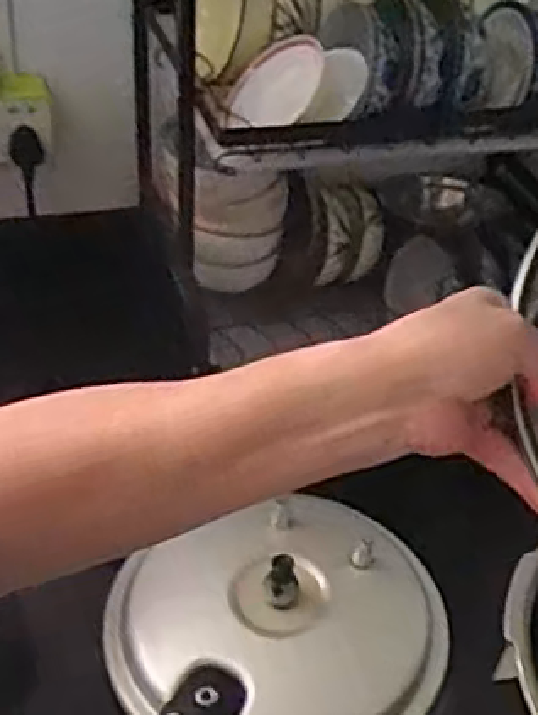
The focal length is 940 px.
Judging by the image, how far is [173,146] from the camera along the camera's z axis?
874 millimetres

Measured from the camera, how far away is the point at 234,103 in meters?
0.778

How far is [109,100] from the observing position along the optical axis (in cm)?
98.4

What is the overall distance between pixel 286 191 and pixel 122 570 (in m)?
0.385

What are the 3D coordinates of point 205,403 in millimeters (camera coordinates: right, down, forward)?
(-28, 21, 420)

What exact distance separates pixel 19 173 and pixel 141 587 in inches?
15.65

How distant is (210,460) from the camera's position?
419 mm

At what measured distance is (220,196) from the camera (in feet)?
2.870

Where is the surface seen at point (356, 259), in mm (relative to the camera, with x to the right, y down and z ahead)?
(90, -99, 972)

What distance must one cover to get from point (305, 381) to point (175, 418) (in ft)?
0.199

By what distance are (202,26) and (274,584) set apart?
463mm

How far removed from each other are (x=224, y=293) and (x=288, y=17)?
28.3 cm

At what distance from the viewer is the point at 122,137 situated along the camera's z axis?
1.016 m

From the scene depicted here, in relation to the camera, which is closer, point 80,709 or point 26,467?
point 26,467

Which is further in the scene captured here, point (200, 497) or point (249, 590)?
point (249, 590)

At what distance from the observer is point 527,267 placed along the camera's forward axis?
46.3cm

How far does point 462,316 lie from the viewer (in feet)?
1.404

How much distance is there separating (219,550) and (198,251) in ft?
0.982

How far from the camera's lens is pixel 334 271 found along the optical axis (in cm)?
97.6

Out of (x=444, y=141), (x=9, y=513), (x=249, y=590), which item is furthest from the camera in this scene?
(x=444, y=141)

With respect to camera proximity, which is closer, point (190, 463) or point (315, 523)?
point (190, 463)

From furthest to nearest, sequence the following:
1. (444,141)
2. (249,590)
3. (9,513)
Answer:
(444,141) > (249,590) > (9,513)

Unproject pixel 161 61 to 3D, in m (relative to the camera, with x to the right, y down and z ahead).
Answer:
(-0.093, -0.258, 0.857)
